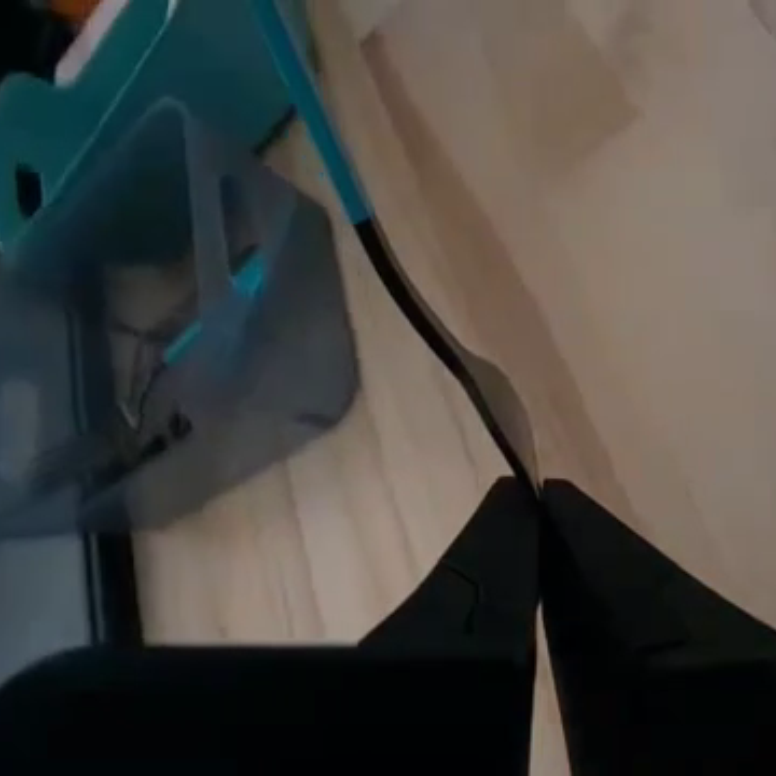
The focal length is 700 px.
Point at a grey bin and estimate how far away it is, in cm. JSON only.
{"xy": [130, 208], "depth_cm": 34.9}
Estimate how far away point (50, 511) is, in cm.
33.4
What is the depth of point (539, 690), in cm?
22.7
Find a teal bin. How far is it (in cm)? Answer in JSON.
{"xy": [184, 52], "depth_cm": 31.2}
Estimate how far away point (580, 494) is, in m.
0.097
